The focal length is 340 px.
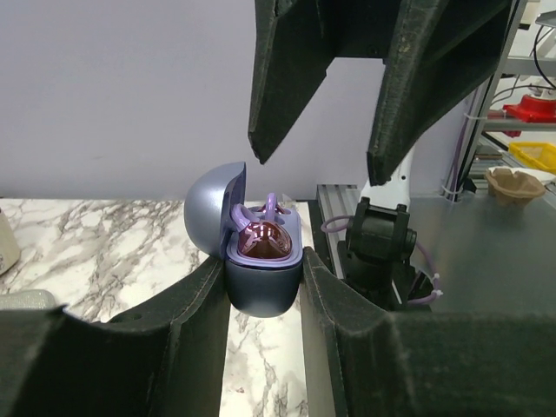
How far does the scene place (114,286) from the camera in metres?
0.52

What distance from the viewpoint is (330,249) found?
0.61 metres

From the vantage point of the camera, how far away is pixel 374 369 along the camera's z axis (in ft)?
0.10

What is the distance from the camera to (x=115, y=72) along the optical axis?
0.64 metres

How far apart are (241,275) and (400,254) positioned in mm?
364

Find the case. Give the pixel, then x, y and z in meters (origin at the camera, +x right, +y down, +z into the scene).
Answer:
(261, 294), at (-0.006, 0.027, 0.112)

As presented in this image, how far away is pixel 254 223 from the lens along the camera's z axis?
11.6cm

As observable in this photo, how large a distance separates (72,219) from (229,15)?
486 millimetres

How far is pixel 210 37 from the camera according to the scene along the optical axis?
60.3 cm

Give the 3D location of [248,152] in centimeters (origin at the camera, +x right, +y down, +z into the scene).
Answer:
(-6.9, -12.9, 73.0)

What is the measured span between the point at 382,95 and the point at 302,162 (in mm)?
651

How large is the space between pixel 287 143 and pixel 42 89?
489 millimetres

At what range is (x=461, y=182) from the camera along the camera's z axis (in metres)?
0.74

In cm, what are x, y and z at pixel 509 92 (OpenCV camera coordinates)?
(84.0, -44.0, 123.3)

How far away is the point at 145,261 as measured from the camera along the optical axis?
57.1cm

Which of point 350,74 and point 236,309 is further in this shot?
point 350,74

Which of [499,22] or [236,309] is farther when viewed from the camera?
[499,22]

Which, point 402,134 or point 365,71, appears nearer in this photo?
point 402,134
